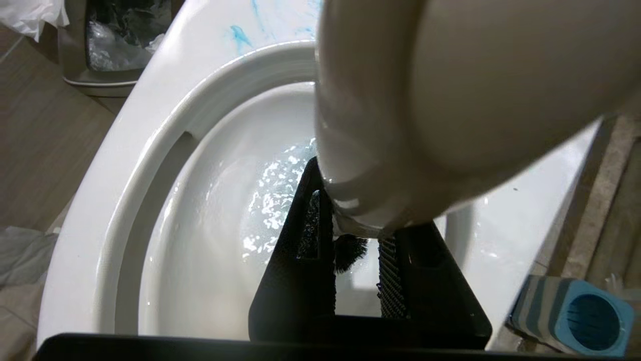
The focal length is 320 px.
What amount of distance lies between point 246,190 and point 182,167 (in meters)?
0.094

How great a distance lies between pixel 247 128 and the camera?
365 mm

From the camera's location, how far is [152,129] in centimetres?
27.8

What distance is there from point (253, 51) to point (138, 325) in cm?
27.0

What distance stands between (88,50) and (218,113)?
0.891 feet

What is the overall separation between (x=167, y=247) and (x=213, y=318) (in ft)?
0.310

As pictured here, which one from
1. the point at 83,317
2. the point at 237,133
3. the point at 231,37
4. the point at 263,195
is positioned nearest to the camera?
the point at 83,317

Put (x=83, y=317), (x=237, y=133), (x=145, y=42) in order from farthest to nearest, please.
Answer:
1. (x=145, y=42)
2. (x=237, y=133)
3. (x=83, y=317)

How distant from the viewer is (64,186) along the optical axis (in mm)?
653

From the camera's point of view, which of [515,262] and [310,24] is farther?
[310,24]

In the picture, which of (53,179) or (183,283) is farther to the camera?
(53,179)

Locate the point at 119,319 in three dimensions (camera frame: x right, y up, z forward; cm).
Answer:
(-17.1, -11.7, 26.8)

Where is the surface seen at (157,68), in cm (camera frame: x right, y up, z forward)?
(-14.9, 10.1, 29.0)

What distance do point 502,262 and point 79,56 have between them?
1.827 ft

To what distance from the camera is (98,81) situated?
423 millimetres

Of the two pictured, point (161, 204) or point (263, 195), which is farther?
point (263, 195)

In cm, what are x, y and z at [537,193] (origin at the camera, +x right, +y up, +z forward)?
(18.4, -1.1, 27.3)

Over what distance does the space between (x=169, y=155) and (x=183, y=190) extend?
5.0 centimetres

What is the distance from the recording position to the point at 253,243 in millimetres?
405

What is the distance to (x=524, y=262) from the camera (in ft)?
0.863

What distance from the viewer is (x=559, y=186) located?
27.4 cm

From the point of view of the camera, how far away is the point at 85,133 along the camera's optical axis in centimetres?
63.9

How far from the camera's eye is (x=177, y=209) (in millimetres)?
334
